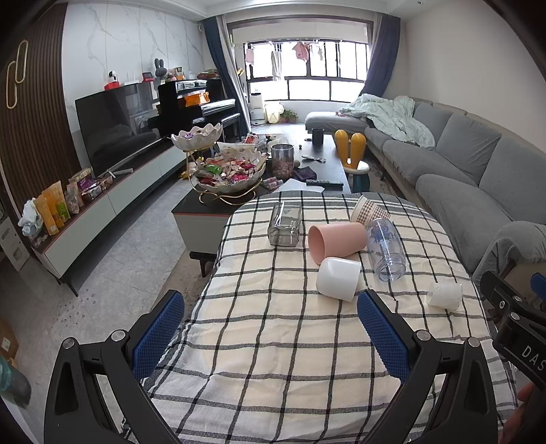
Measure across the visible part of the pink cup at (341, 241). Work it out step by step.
True size: about 12.0 cm
Opposite edges: (308, 245), (367, 238)
Size in pixels = sqrt((367 - 308)^2 + (245 - 238)^2) = 59 px
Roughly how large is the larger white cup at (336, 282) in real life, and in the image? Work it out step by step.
True size: about 6.3 cm
Opposite edges: (333, 297), (342, 258)
Size in pixels = sqrt((342 - 333)^2 + (297 - 258)^2) = 40 px
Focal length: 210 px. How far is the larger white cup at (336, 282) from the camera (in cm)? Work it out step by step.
Depth = focal length * true size / size in pixels = 210 * 6.3 / 40 = 33.1 cm
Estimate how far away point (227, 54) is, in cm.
238.6
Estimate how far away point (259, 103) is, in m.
4.082
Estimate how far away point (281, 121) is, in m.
4.263
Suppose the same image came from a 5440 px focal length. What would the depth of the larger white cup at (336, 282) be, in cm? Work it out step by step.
Depth = focal length * true size / size in pixels = 5440 * 6.3 / 40 = 856.8 cm
